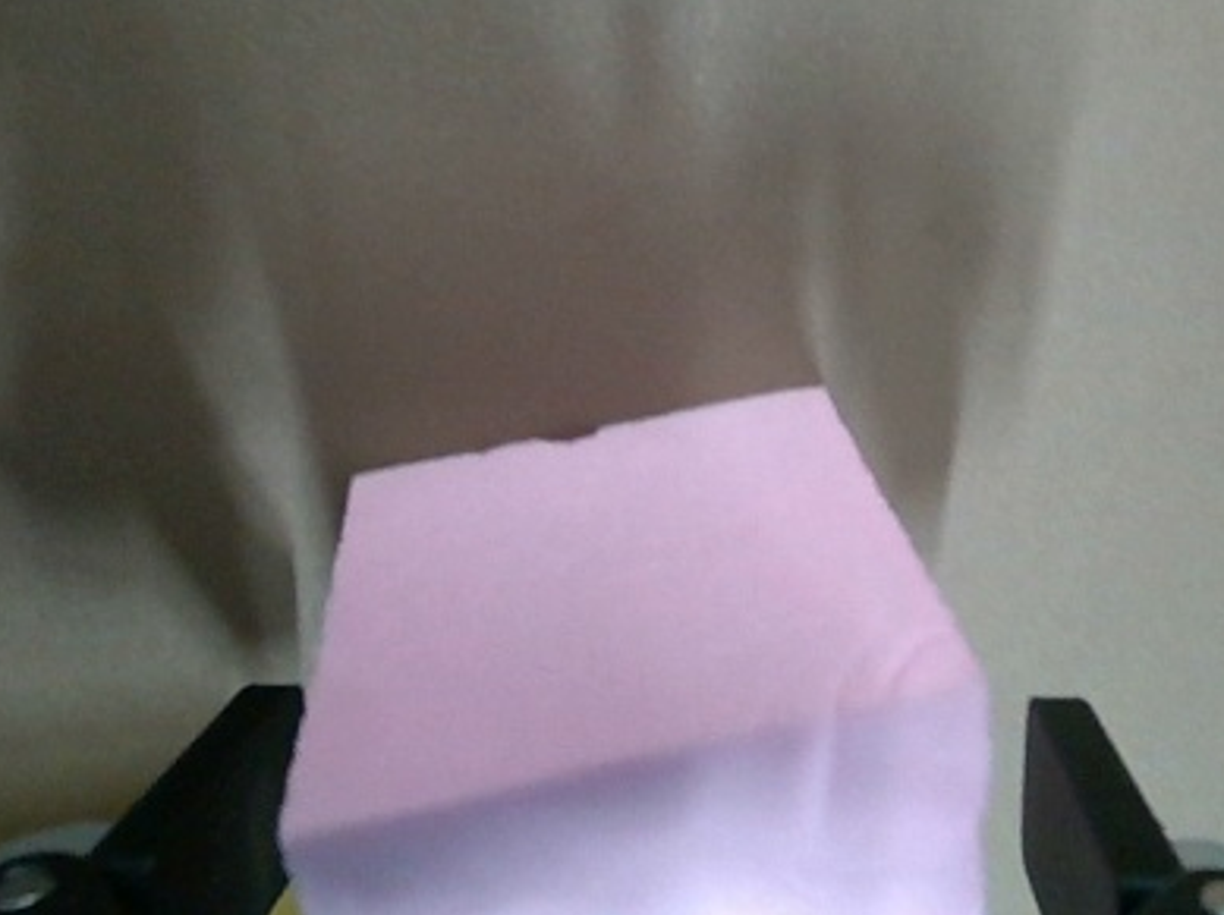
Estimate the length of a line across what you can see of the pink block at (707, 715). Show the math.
Physical size ≈ 6.1 cm
Edges: (306, 715), (986, 715)
Apparent size = 986 − 306 = 680 px
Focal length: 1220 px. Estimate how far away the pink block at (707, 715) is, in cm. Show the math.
Distance = focal length × physical size / apparent size = 1220 × 6.1 / 680 = 10.9 cm
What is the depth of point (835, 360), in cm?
16.0
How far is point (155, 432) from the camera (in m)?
0.15
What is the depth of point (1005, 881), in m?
0.20
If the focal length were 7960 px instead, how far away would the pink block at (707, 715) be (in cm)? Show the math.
Distance = focal length × physical size / apparent size = 7960 × 6.1 / 680 = 71.4 cm
